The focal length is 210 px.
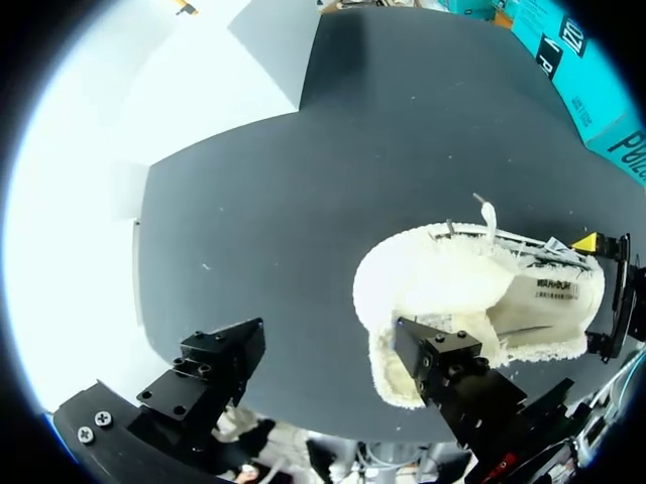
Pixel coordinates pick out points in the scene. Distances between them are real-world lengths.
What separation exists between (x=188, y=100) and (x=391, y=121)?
0.728 feet

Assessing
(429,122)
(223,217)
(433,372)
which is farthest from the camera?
(223,217)

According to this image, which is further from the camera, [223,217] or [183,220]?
[183,220]

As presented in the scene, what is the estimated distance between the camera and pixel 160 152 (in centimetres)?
26.7

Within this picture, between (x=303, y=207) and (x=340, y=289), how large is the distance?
0.086m

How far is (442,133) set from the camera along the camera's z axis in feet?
0.545

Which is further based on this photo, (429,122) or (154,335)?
(154,335)

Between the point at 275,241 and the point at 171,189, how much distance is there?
0.238 m

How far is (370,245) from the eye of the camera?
0.604 ft

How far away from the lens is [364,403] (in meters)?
0.179

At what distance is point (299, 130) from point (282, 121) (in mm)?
31

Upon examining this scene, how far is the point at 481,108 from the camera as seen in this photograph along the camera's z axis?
0.150 metres

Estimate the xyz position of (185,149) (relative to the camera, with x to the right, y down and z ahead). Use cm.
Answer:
(-24.1, -16.4, 27.1)

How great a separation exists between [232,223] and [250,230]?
3.0 centimetres

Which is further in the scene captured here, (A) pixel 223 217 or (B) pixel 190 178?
(B) pixel 190 178

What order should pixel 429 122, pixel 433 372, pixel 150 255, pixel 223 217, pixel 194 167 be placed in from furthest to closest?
pixel 150 255 → pixel 194 167 → pixel 223 217 → pixel 429 122 → pixel 433 372

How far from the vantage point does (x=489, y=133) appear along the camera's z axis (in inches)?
5.90

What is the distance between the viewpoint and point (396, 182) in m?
0.179

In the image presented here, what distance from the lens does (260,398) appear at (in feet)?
0.711

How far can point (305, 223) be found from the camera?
0.203 meters

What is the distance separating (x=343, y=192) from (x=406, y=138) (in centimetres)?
8.2

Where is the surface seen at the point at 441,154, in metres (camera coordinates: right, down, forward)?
(0.106, -0.087, 0.167)

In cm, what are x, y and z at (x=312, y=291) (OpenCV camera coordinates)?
(-1.6, 4.2, 19.9)
